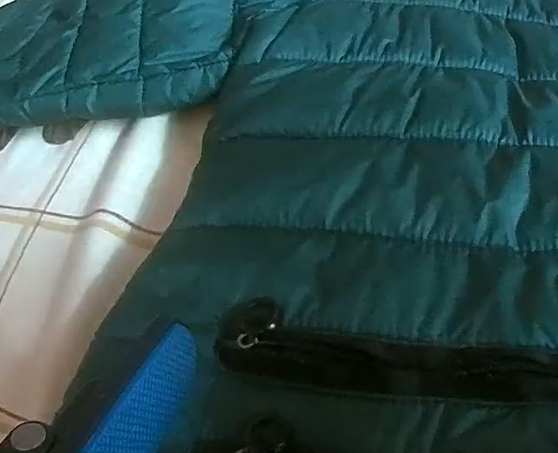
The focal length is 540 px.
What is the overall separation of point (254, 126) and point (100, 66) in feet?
0.331

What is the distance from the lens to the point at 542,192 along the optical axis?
17.1 cm

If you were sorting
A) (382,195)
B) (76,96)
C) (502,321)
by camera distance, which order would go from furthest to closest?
(76,96) > (382,195) > (502,321)

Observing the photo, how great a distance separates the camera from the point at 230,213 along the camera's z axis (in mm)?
197

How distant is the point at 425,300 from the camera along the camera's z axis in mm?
160

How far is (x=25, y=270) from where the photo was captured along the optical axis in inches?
9.19

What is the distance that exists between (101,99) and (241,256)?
0.427 ft

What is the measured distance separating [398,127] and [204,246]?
3.41 inches

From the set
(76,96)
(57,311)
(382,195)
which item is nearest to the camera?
(382,195)

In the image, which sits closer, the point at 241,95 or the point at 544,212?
the point at 544,212

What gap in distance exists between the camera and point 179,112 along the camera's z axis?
10.68 inches

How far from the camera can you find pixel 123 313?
0.584ft

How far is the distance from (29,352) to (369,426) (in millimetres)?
147

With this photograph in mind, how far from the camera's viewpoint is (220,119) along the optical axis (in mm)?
231

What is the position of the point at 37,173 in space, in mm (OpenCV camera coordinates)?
(-134, -25, 272)

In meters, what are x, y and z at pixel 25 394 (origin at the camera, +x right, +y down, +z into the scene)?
(-0.107, 0.068, 0.196)

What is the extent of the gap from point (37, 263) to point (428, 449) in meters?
0.188

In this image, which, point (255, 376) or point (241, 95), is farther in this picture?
point (241, 95)

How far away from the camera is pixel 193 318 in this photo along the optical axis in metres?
0.172

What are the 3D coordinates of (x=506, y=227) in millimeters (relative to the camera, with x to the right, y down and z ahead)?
(75, 1, 167)

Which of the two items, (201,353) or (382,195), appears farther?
(382,195)

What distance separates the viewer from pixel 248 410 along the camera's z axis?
0.496ft

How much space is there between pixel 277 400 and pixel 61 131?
0.211m
